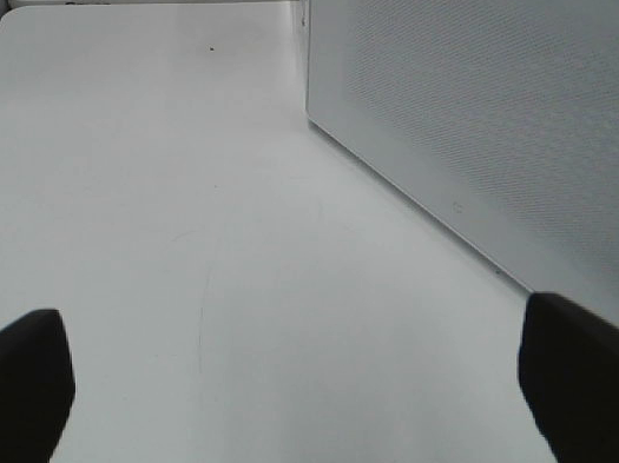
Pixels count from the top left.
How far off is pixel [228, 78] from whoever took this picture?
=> 61.1 centimetres
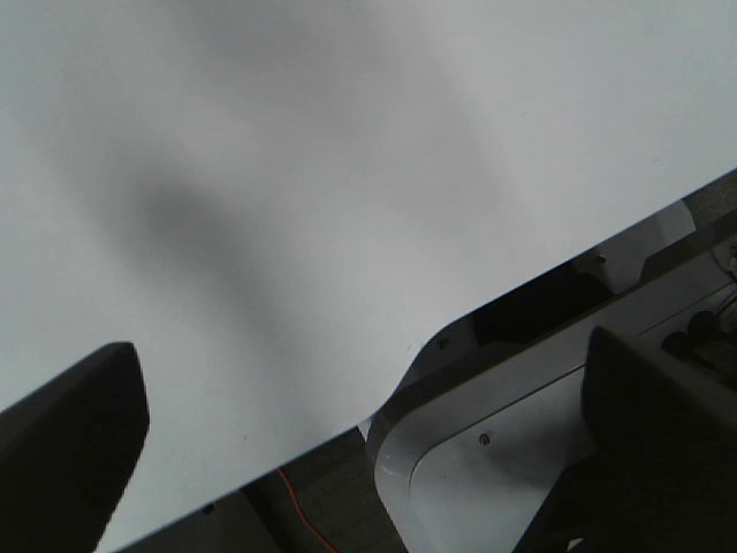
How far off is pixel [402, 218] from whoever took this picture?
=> 26.4 centimetres
